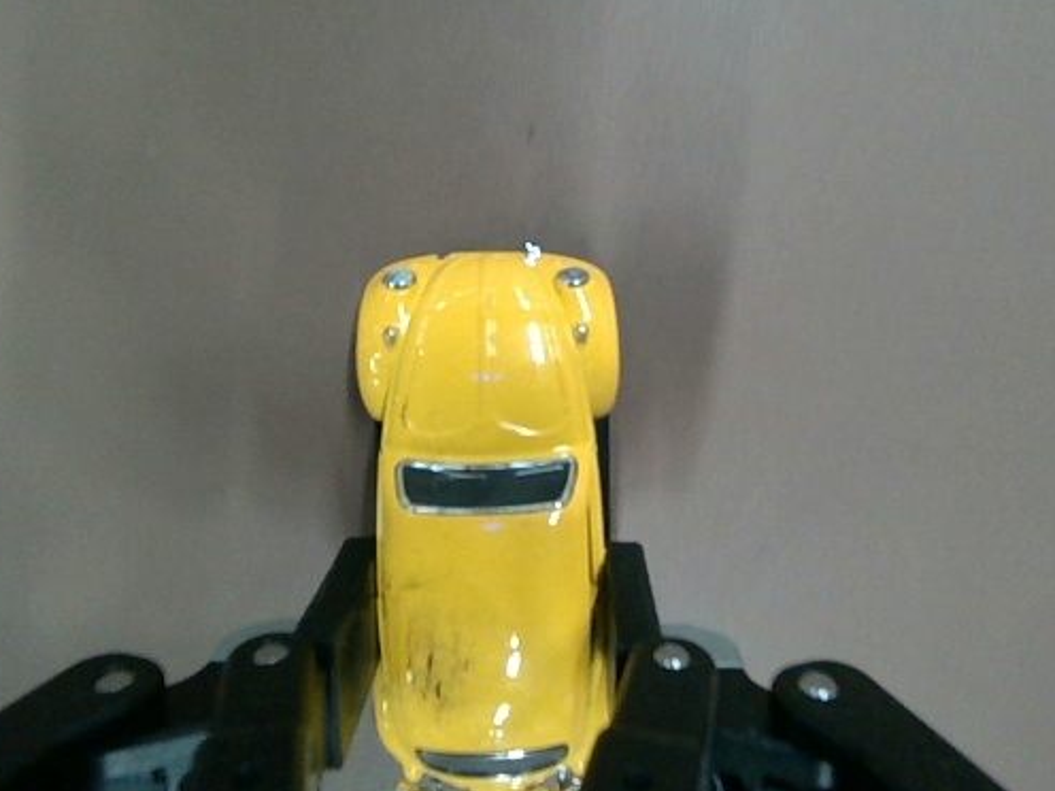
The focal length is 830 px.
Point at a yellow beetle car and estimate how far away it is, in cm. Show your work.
Location: (488, 349)
Edge pixels: (377, 520), (603, 520)
Span in the image = 603 - 377 = 226 px
Actual span ≈ 3.6 cm
Depth = focal length × actual span / span in the image = 830 × 3.6 / 226 = 13.2 cm
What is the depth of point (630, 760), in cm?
8.9
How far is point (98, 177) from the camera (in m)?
0.153
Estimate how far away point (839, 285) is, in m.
0.164
